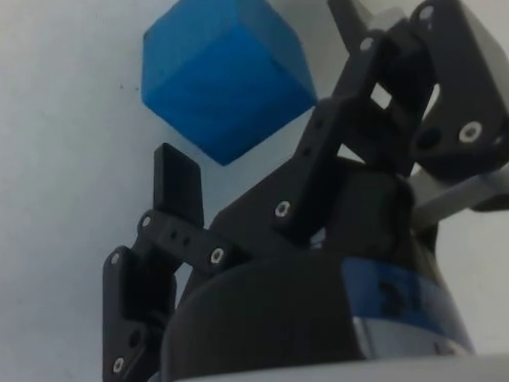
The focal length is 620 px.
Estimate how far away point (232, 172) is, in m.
0.332
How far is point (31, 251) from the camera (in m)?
0.372
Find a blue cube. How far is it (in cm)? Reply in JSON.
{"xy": [227, 79], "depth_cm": 22.3}
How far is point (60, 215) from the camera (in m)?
0.352
